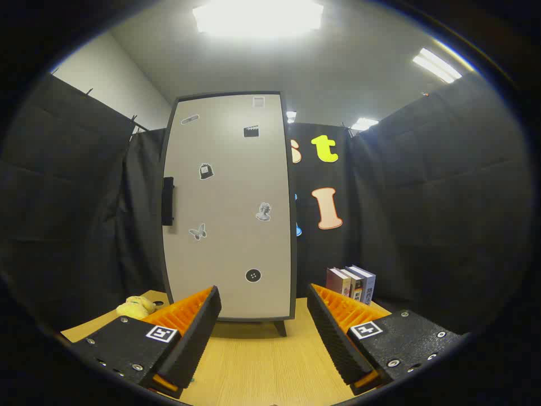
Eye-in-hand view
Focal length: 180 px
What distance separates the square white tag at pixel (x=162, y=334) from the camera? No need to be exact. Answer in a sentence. The z-distance from the camera to the square white tag at pixel (x=162, y=334) is 6 centimetres.
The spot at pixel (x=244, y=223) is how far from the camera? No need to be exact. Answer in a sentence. The camera is separated from the spot at pixel (x=244, y=223) by 45 centimetres.
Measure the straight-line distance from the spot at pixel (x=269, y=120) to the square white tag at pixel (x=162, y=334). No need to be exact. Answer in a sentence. The real-world distance between the spot at pixel (x=269, y=120) and the square white tag at pixel (x=162, y=334) is approximately 55 centimetres.
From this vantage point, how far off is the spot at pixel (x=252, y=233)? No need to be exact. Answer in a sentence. The z-distance from the camera to the spot at pixel (x=252, y=233) is 45 centimetres.
